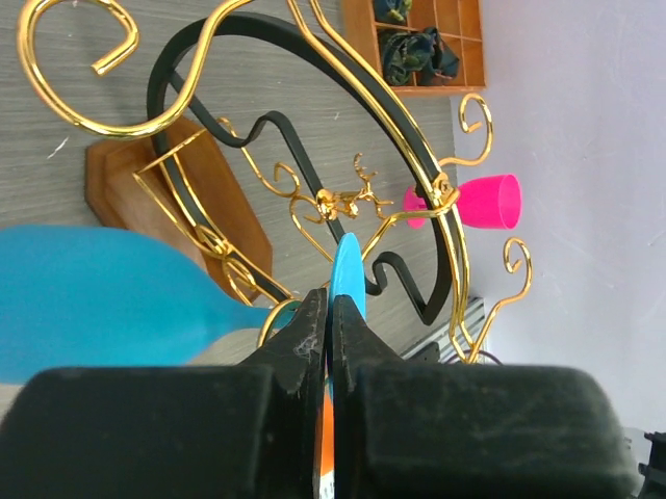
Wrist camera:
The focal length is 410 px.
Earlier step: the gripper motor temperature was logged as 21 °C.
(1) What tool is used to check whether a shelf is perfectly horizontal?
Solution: A spirit level
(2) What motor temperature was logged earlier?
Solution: 21 °C
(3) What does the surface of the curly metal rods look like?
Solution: Smooth, shiny gold
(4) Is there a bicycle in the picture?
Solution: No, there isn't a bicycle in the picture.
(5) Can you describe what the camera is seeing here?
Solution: A black gripper is reaching toward a rack made of curled gold metal and black curved bars, with blue and pink cup-shaped items around it. Behind it are a grey wood-look surface, a brown wooden piece and a compartmented wooden box holding dark cloth. A pale wall runs along the right side.
(6) How far into the scene is the point at pixel (342, 198), counting from the camera in millimeters? Roughly is fine. Answer in a sentence.
Solution: It's 256 mm away.
